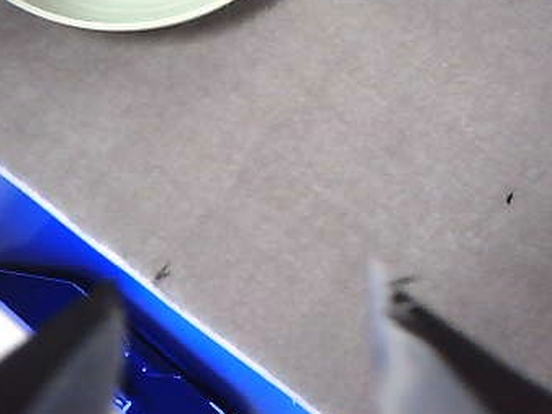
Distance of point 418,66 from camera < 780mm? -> yes
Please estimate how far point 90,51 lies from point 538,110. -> Looks like 220mm.
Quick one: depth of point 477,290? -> About 335mm from the camera.
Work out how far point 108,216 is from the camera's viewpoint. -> Roughly 344mm from the viewpoint.
